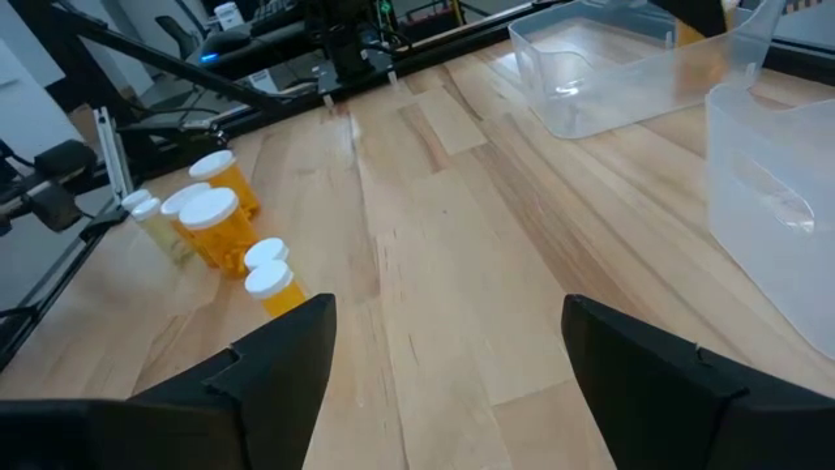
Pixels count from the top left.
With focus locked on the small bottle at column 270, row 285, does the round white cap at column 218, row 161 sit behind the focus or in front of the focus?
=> Behind the focus.
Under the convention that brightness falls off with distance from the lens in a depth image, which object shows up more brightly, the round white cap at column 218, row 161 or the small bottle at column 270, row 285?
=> The small bottle.
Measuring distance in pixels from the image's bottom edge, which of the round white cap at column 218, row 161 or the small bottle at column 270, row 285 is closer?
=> The small bottle.
